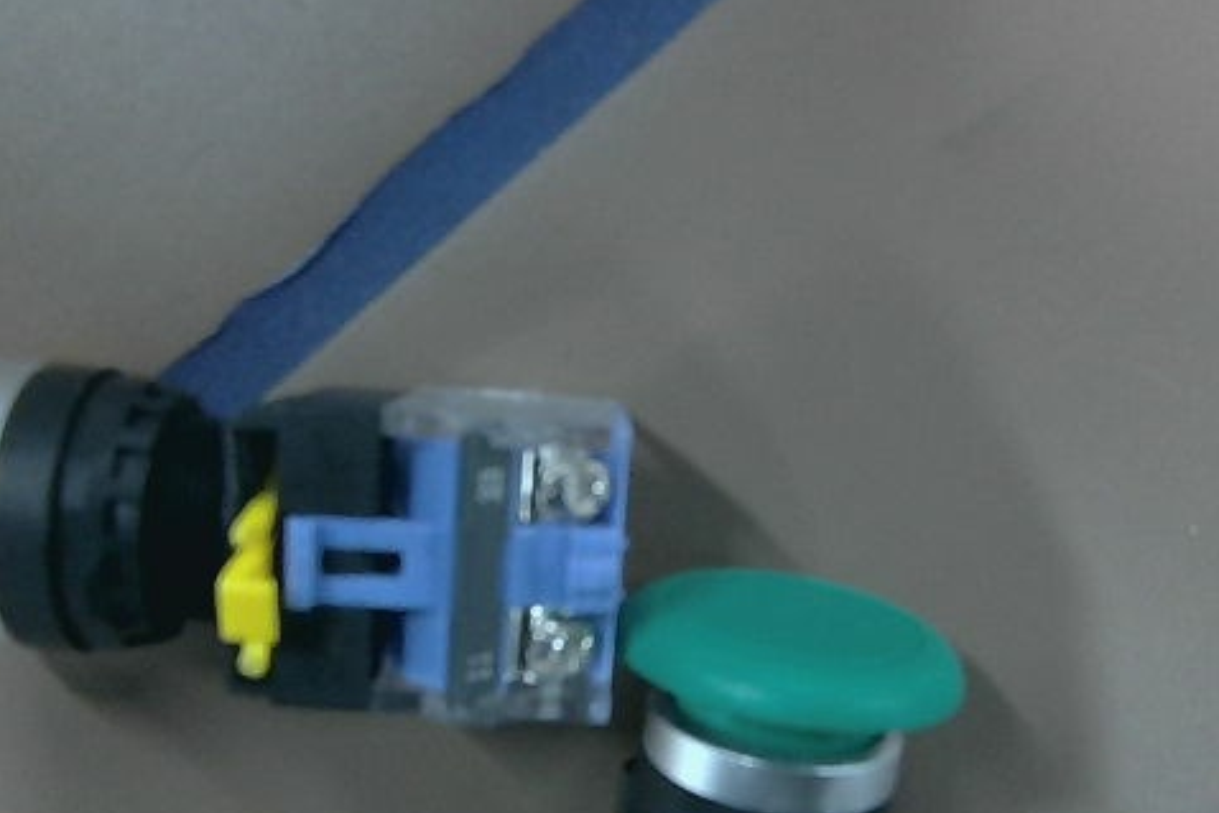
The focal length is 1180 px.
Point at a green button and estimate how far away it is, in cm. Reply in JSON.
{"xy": [789, 666], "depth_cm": 11.8}
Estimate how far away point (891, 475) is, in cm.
15.1
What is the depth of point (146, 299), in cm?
14.0
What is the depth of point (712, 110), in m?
0.14
